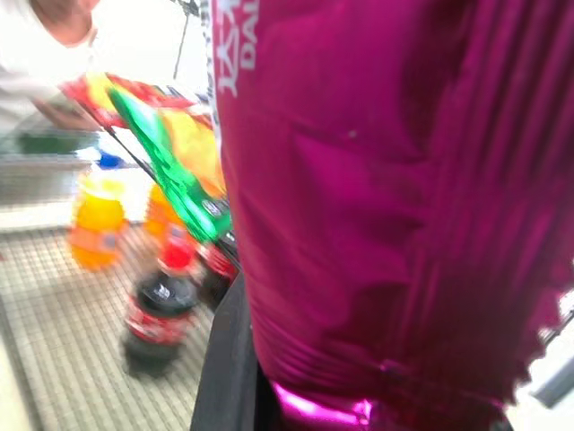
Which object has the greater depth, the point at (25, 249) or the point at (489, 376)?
point at (25, 249)
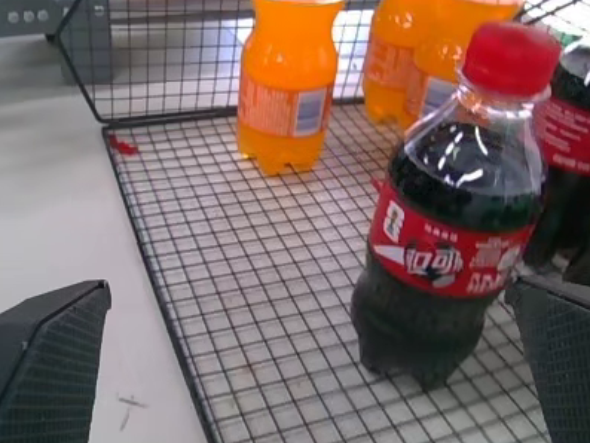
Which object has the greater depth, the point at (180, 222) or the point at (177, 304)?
point at (180, 222)
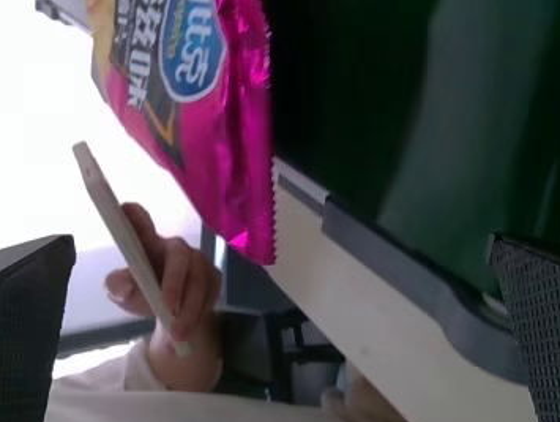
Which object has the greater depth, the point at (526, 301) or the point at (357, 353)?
point at (357, 353)
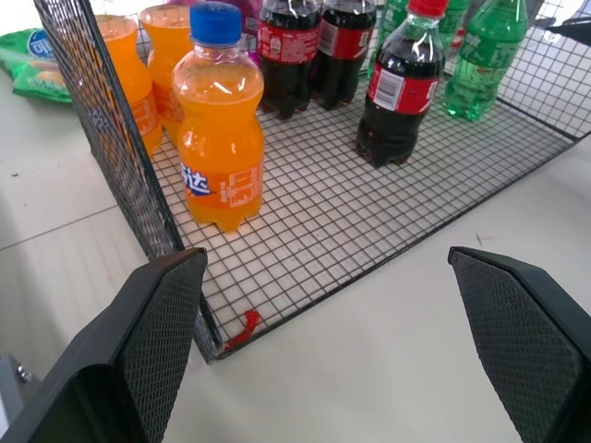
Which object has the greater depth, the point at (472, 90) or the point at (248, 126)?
point at (472, 90)
